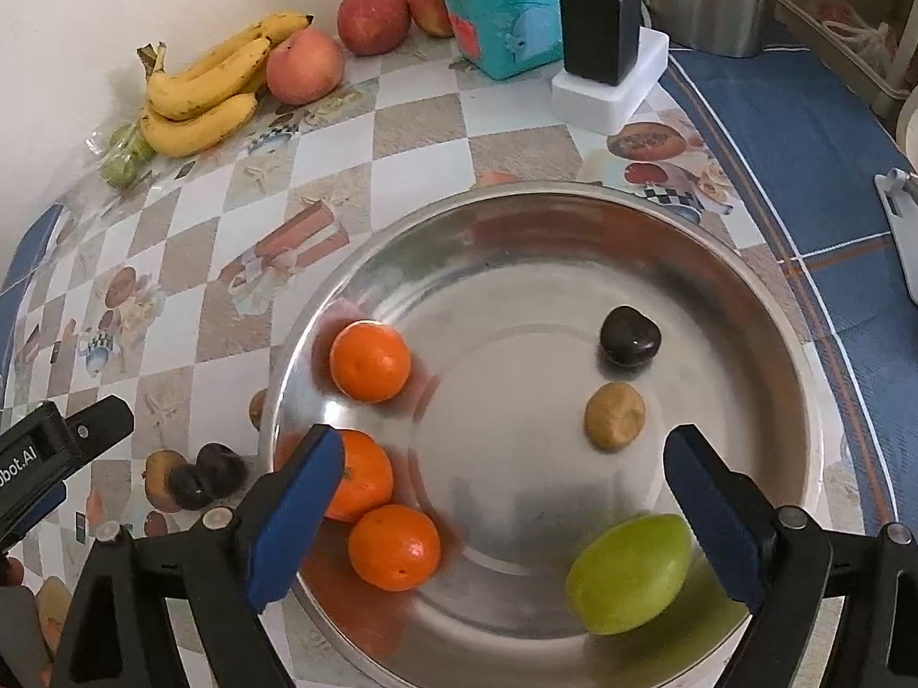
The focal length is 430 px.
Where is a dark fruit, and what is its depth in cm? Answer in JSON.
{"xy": [629, 336], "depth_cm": 17.6}
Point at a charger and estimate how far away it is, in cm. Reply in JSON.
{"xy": [601, 27], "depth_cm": 20.0}
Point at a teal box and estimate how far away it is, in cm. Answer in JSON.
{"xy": [503, 13], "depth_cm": 24.4}
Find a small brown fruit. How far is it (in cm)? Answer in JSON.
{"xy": [615, 415], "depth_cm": 15.9}
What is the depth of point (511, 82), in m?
0.295
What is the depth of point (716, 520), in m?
0.078
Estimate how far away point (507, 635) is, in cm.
14.2
